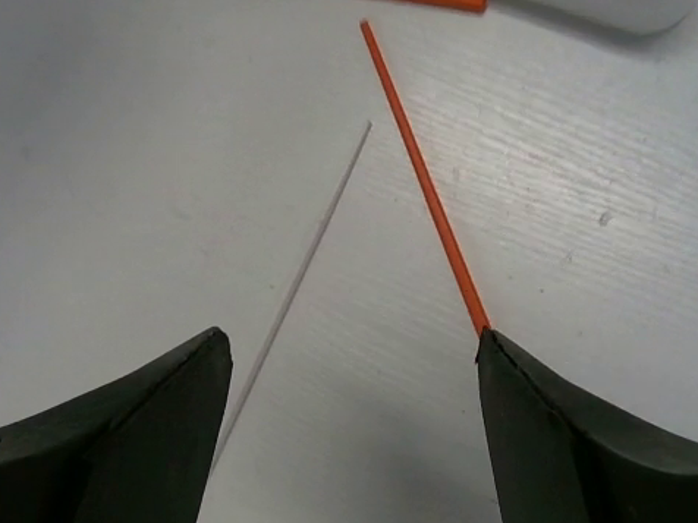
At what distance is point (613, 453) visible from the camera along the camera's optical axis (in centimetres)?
6.9

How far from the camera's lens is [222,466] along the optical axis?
28.1cm

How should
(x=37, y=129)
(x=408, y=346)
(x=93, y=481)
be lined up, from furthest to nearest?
(x=37, y=129) > (x=408, y=346) > (x=93, y=481)

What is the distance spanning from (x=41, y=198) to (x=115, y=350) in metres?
0.09

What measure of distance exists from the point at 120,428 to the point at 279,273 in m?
0.19

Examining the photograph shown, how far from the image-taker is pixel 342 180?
0.27m

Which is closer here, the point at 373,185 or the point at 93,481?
the point at 93,481

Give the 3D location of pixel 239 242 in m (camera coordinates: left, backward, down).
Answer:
(0.053, -0.282, -0.009)

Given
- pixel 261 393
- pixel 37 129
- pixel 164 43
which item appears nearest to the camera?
pixel 261 393

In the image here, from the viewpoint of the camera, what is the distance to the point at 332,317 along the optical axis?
26.6 cm

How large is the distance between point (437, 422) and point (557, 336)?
0.06 m

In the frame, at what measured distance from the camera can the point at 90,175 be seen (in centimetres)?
30.9

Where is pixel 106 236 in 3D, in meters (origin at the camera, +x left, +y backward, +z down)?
(0.126, -0.305, -0.013)

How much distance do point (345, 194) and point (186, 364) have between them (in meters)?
0.16

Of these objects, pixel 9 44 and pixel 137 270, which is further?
pixel 9 44

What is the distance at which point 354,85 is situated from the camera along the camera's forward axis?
0.874 ft

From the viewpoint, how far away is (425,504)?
25.0 cm

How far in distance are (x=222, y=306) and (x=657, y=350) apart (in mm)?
196

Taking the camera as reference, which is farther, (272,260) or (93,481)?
(272,260)

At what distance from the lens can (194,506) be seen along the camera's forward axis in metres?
0.12

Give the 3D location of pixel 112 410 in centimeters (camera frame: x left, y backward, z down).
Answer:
(3.7, -9.1, 2.3)

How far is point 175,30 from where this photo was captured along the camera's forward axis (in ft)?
0.97

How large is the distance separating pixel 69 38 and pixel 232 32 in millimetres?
97
